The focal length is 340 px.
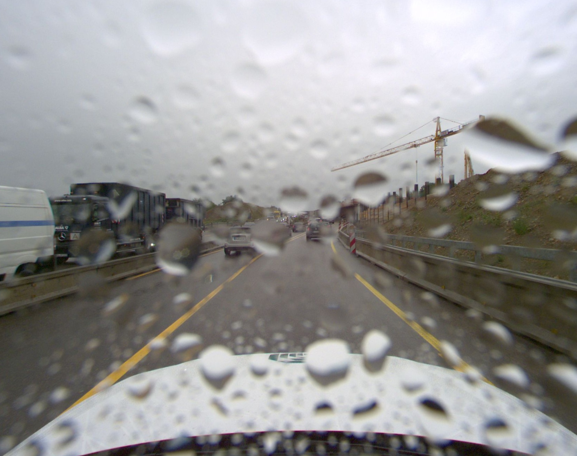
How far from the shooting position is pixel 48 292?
7.33 m

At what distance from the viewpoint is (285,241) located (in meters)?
29.6

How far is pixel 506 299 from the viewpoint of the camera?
16.6 feet

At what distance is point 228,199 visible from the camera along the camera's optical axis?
1732 centimetres

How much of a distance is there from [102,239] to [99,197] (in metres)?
1.99

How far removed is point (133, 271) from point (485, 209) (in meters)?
16.6

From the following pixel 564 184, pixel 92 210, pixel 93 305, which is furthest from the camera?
pixel 92 210

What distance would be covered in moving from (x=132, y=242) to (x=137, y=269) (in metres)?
7.92

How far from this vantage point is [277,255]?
56.7ft

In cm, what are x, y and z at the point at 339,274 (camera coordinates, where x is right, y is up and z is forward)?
(245, -221, 1636)

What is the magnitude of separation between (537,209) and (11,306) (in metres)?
16.7

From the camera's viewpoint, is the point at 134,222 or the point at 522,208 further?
the point at 134,222

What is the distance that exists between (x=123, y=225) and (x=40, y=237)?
10128 millimetres

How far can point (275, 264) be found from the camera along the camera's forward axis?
1341 centimetres

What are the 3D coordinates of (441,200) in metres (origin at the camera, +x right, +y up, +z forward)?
(11.78, 2.14, 26.06)

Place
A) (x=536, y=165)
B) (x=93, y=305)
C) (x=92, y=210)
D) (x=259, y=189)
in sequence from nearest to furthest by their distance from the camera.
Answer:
1. (x=93, y=305)
2. (x=92, y=210)
3. (x=536, y=165)
4. (x=259, y=189)

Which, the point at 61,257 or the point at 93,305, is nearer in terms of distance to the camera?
the point at 93,305

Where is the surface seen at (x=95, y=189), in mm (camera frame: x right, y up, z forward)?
(-9862, 1929, 17485)

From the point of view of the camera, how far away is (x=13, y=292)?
643 centimetres

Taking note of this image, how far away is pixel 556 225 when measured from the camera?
36.9 ft

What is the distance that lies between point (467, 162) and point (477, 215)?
5376cm

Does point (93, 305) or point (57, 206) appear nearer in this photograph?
point (93, 305)

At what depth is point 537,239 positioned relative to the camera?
11099mm
